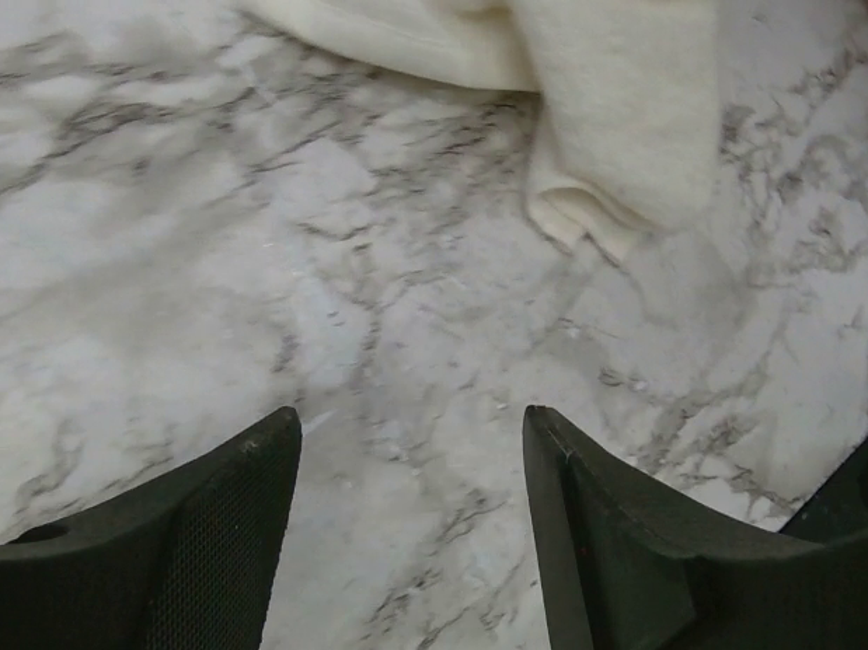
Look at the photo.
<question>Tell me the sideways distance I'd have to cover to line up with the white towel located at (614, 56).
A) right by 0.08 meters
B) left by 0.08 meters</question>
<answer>A)</answer>
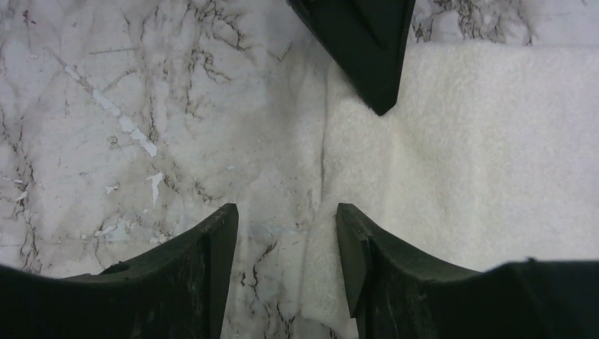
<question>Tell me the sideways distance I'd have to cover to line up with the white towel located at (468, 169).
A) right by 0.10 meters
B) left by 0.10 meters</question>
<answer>A)</answer>
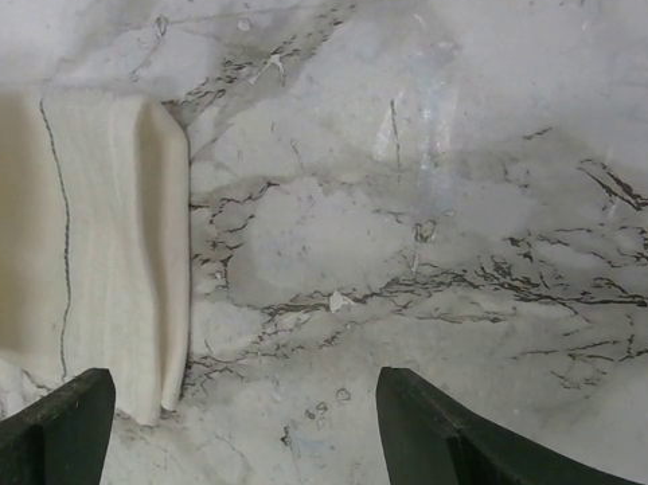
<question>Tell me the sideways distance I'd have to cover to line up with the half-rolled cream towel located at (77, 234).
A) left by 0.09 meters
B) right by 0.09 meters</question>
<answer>A)</answer>
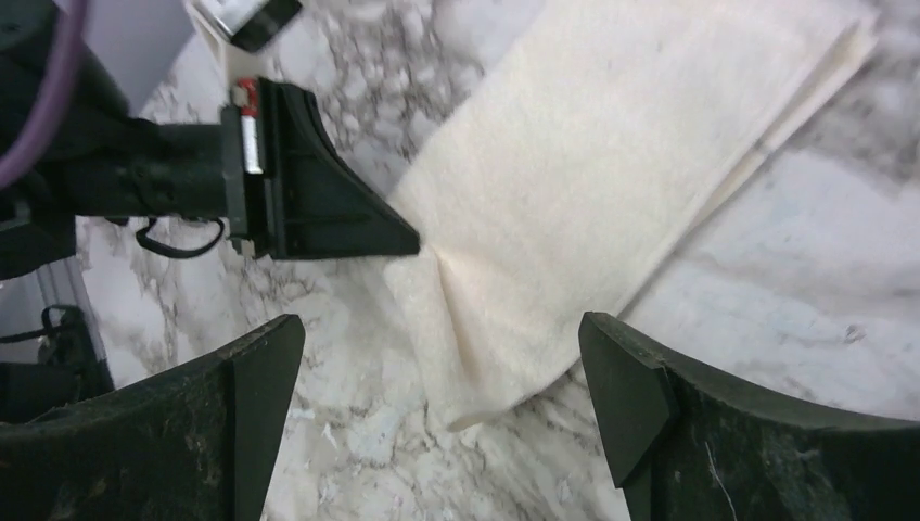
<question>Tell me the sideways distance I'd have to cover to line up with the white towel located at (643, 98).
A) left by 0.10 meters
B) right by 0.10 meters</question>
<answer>B)</answer>
